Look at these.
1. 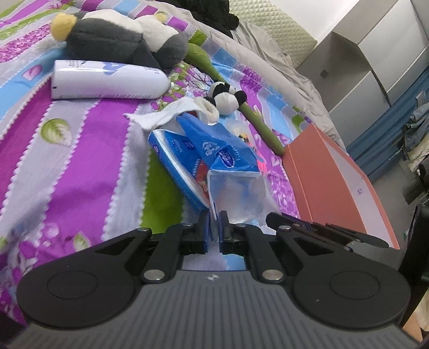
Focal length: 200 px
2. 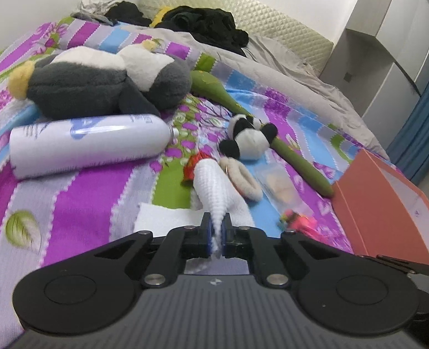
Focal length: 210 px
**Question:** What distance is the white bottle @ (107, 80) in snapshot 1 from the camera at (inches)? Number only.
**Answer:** 9.7

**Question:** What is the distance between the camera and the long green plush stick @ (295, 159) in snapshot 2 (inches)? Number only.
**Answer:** 15.0

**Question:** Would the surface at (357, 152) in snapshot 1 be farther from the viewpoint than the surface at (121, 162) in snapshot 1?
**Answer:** Yes

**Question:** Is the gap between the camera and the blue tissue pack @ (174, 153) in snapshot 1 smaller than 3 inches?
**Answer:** No

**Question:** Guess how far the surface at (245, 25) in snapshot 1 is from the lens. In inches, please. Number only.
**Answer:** 37.5

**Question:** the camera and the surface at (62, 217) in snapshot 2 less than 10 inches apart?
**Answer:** Yes

